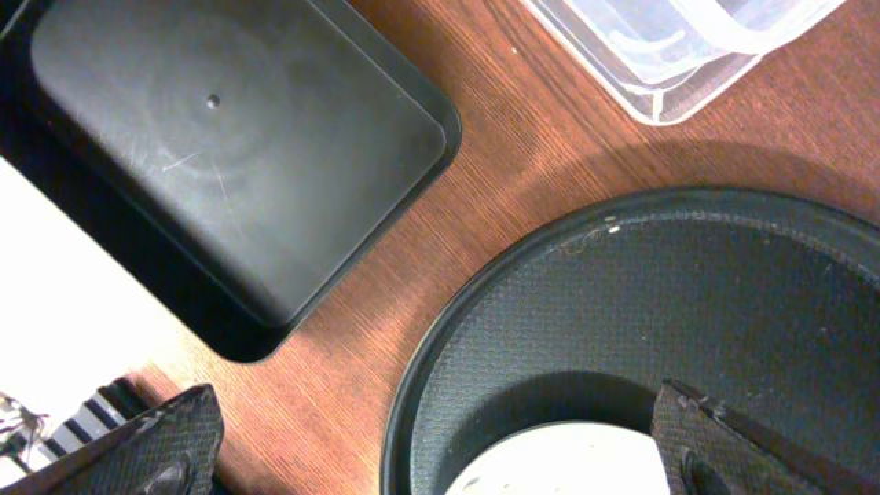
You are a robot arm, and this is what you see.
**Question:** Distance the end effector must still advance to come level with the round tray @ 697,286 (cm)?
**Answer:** 15.7 cm

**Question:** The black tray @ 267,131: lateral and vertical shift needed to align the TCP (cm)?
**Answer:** Left: 10.6 cm and up: 1.8 cm

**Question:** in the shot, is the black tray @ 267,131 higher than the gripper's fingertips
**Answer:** Yes

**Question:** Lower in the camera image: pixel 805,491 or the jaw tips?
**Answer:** Pixel 805,491

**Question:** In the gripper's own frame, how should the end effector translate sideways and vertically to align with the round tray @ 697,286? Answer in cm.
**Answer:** Right: 15.3 cm and down: 6.4 cm

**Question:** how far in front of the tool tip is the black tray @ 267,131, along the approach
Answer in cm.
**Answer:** 20.3 cm

